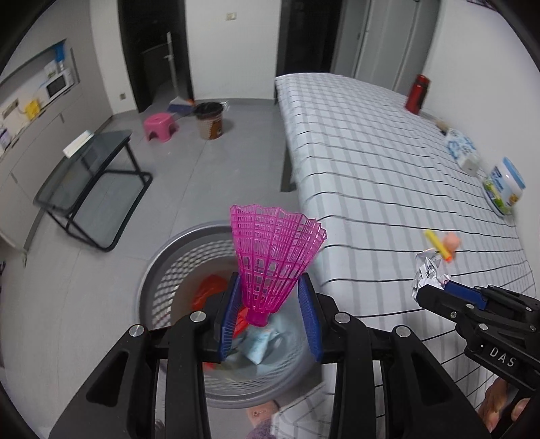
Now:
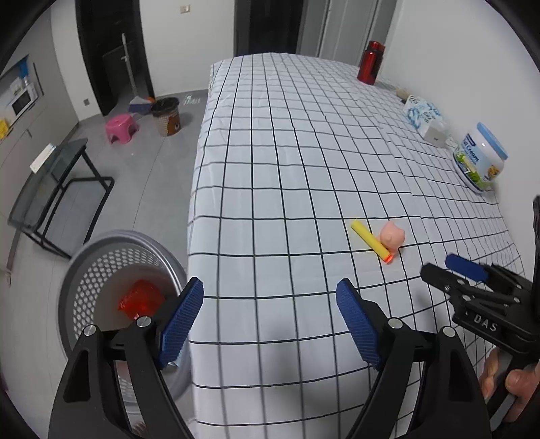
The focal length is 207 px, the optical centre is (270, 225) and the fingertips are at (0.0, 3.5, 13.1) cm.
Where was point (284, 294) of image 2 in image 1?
[395, 278]
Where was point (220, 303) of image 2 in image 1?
[358, 285]
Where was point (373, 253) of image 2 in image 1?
[439, 254]
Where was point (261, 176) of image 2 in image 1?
[363, 189]
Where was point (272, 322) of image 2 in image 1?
[391, 299]
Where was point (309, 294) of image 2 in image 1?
[409, 279]
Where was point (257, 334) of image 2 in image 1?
[382, 308]
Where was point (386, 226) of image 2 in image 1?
[448, 235]
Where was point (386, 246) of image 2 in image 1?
[448, 249]
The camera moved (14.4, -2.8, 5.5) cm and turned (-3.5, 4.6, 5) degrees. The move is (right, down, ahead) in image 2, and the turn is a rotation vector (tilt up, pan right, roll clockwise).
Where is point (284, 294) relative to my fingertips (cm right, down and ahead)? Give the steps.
Match in image 1: (395, 278)
Lens distortion: too large to triangulate
Depth by eye ≈ 20.9 cm
Right of the camera ≈ 1.4 cm
Down from the camera ≈ 7.2 cm
From the fingertips = (right, down, depth) - fingertips = (1.4, 7.2, 20.9) - (0.0, 3.5, 13.1) = (1.4, 3.7, 7.8) cm
Between the fingers? no
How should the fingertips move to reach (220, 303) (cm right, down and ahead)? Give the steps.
Match in image 1: (358, 285)
Lens distortion: too large to triangulate
Depth by eye ≈ 19.5 cm
Right of the camera ≈ -5.1 cm
Down from the camera ≈ 7.9 cm
From the fingertips = (right, down, depth) - fingertips = (-5.1, 7.9, 19.5) - (0.0, 3.5, 13.1) = (-5.1, 4.4, 6.4) cm
Between the fingers? no
